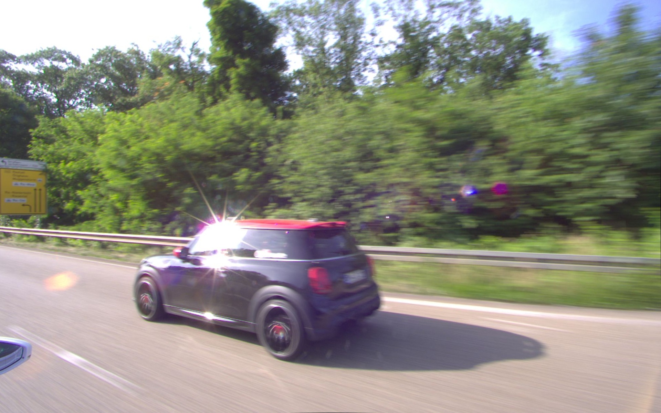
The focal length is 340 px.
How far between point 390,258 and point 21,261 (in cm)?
1231

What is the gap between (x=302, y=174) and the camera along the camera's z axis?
1595 cm

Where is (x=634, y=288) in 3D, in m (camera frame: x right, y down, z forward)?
(5.54, 1.32, 6.16)

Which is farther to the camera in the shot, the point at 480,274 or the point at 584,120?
the point at 584,120

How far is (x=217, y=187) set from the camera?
15988mm

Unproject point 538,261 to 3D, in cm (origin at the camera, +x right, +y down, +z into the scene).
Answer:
(417, 94, 680)

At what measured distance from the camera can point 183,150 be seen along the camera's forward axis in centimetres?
1647

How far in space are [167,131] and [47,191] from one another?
49.2 feet

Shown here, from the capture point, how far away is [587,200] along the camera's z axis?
10007 millimetres

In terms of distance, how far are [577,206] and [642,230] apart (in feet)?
7.49

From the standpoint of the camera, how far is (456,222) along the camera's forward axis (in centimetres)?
1130

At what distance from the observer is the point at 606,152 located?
11.2 m

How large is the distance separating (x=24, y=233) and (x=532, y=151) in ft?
78.5

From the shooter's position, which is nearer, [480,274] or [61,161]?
[480,274]

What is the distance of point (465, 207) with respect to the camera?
11.2 metres

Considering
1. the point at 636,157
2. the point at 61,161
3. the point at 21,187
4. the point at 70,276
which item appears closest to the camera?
the point at 70,276

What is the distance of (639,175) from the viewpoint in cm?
1062

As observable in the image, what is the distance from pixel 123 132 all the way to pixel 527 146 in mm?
17952

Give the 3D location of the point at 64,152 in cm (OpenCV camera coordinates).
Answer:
(-2027, -443, 2570)

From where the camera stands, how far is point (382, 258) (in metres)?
3.44

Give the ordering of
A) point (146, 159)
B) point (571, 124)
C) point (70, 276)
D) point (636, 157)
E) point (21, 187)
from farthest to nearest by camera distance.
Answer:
point (21, 187) → point (146, 159) → point (571, 124) → point (636, 157) → point (70, 276)

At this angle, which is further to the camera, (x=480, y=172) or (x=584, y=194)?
(x=480, y=172)

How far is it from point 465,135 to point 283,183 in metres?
8.10
